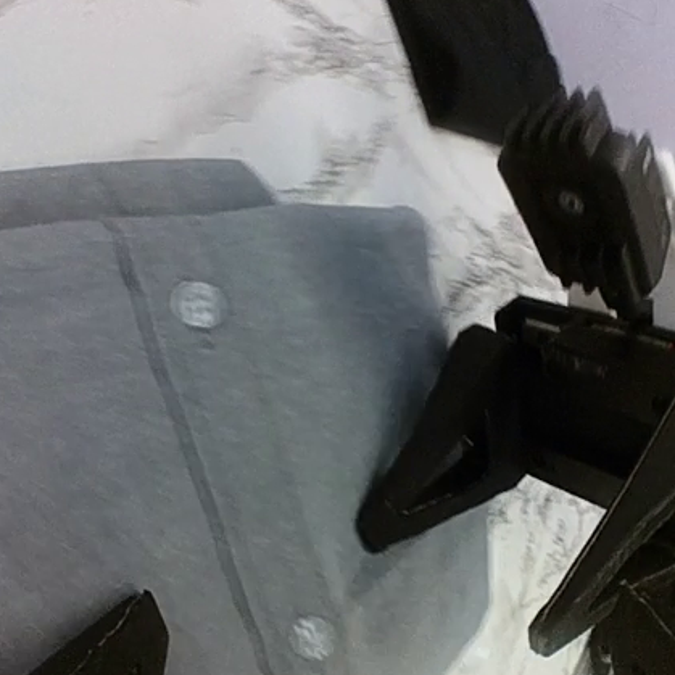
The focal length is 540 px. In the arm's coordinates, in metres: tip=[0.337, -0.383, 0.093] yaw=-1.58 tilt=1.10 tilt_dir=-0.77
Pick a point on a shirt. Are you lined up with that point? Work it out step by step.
Shirt: at (50, 403)
Where the gripper would land if it went straight down: (230, 599)
Error right in the image ~ -0.046 m
Error up in the image ~ 0.043 m
Image right, in the arm's axes = (cos(yaw), sin(yaw)) = (cos(-1.58), sin(-1.58)) = (-0.009, -1.000)
Image up, in the arm's axes = (-sin(yaw), cos(yaw)) = (1.000, -0.009)
Move = error right * image right + error up * image up = -0.046 * (-0.009, -1.000) + 0.043 * (1.000, -0.009) = (0.043, 0.046) m
Target = tip + move = (0.337, -0.383) + (0.043, 0.046) = (0.380, -0.337) m
Length of the move = sqrt(0.043**2 + 0.046**2) = 0.063 m
Lined up (within 0.02 m)? 0.063 >= 0.02, so no
